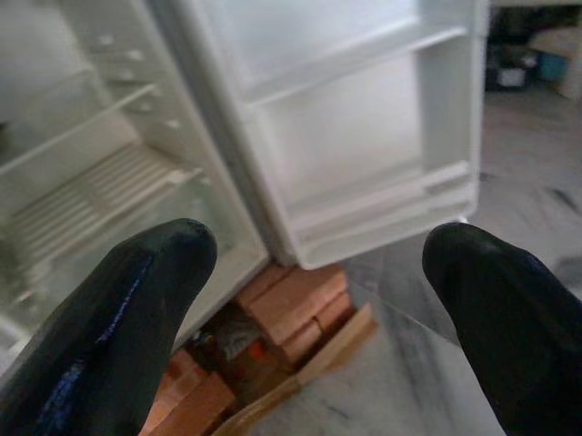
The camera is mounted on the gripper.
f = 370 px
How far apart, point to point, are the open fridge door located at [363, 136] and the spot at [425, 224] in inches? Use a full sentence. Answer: distance from the open fridge door located at [363, 136] to the spot at [425, 224] is roughly 7.9 inches
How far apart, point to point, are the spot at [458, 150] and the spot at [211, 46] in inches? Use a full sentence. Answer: distance from the spot at [458, 150] to the spot at [211, 46] is roughly 16.7 inches
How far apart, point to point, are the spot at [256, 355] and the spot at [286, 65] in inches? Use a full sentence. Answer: distance from the spot at [256, 355] to the spot at [286, 65] is roughly 27.5 inches
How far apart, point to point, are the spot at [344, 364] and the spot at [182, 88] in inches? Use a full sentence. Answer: distance from the spot at [344, 364] to the spot at [182, 88] is roughly 27.0 inches
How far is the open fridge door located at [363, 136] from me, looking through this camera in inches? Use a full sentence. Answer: From the look of it, the open fridge door located at [363, 136] is 25.3 inches from the camera.
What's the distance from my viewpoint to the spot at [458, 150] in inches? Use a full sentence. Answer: From where the picture was taken, the spot at [458, 150] is about 24.3 inches away.
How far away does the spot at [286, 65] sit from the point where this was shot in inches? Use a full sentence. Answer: From where the picture was taken, the spot at [286, 65] is about 21.3 inches away.
